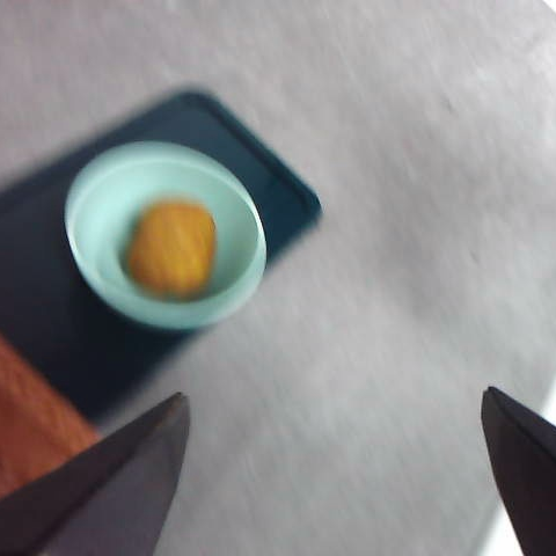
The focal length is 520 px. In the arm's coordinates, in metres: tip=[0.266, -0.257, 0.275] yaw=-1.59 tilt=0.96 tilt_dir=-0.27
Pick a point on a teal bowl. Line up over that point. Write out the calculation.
Teal bowl: pixel (132, 176)
Going straight down, the gripper lands at: (203, 531)
Gap right in the picture ≈ -0.084 m
Gap up in the picture ≈ 0.212 m
Picture right, in the arm's axes = (cos(yaw), sin(yaw)) = (cos(-1.59), sin(-1.59)) = (-0.019, -1.000)
Picture up, in the arm's axes = (-sin(yaw), cos(yaw)) = (1.000, -0.019)
Move = gap right * picture right + gap up * picture up = -0.084 * (-0.019, -1.000) + 0.212 * (1.000, -0.019) = (0.214, 0.080) m
Goal = tip + move = (0.266, -0.257) + (0.214, 0.080) = (0.480, -0.177) m
Distance to move = sqrt(0.214^2 + 0.080^2) = 0.228 m
Already lined up (within 0.02 m)? 0.228 >= 0.02, so no
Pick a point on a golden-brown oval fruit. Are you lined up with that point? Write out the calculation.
Golden-brown oval fruit: pixel (173, 246)
Going straight down, the gripper lands at: (203, 531)
Gap right in the picture ≈ -0.049 m
Gap up in the picture ≈ 0.163 m
Picture right, in the arm's axes = (cos(yaw), sin(yaw)) = (cos(-1.59), sin(-1.59)) = (-0.019, -1.000)
Picture up, in the arm's axes = (-sin(yaw), cos(yaw)) = (1.000, -0.019)
Move = gap right * picture right + gap up * picture up = -0.049 * (-0.019, -1.000) + 0.163 * (1.000, -0.019) = (0.164, 0.046) m
Goal = tip + move = (0.266, -0.257) + (0.164, 0.046) = (0.430, -0.211) m
Distance to move = sqrt(0.164^2 + 0.046^2) = 0.170 m
Lined up (within 0.02 m)? 0.170 >= 0.02, so no
